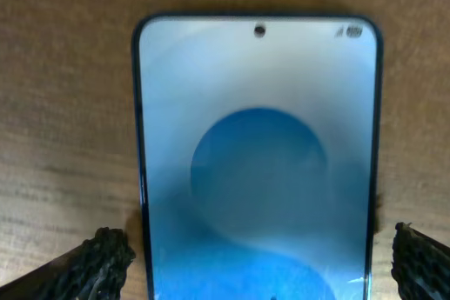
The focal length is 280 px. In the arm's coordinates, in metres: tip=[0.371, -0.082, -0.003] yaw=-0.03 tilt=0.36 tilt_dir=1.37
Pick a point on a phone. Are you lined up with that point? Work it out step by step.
Phone: at (257, 83)
Spot straight below the gripper: (259, 241)
Error right in the image ≈ -0.002 m
Error up in the image ≈ 0.053 m
Image right, in the arm's axes = (cos(yaw), sin(yaw)) = (cos(-0.03), sin(-0.03)) = (1.000, -0.030)
Image up, in the arm's axes = (-sin(yaw), cos(yaw)) = (0.030, 1.000)
Move = error right · image right + error up · image up = -0.002 · (1.000, -0.030) + 0.053 · (0.030, 1.000) = (0.000, 0.053) m
Goal = tip + move = (0.371, -0.082) + (0.000, 0.053) = (0.371, -0.029) m
Distance to move = √(0.000² + 0.053²) = 0.053 m
Lined up (within 0.02 m)? 0.053 ≥ 0.02, so no
